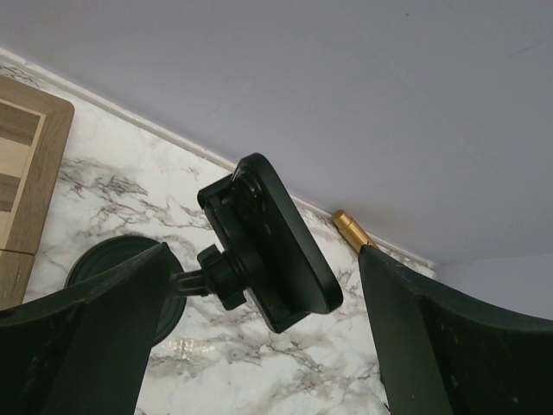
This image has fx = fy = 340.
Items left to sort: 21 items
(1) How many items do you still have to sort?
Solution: 21 items.
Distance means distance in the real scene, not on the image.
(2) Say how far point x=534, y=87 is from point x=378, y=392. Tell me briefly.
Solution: Somewhere around 0.475 meters.
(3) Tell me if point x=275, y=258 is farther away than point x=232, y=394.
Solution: no
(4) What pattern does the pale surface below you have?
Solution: Grey marble-like veining.
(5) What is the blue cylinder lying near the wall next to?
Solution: It's gold-coloured, not blue; it's by your right finger.
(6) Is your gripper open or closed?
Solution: Open.
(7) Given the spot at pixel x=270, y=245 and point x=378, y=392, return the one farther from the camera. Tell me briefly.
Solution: That's point x=378, y=392.
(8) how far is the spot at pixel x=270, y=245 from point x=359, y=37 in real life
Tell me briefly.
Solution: It's about 0.201 meters.
